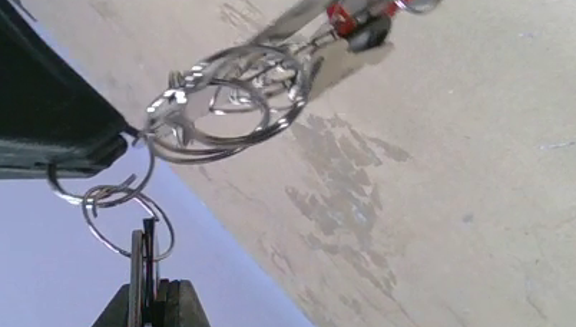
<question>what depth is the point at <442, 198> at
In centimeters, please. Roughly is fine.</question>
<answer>42</answer>
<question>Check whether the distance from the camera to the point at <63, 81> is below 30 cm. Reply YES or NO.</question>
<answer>YES.</answer>
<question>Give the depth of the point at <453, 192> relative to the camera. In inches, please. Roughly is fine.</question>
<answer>16</answer>
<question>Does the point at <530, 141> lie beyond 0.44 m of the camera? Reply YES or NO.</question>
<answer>NO.</answer>
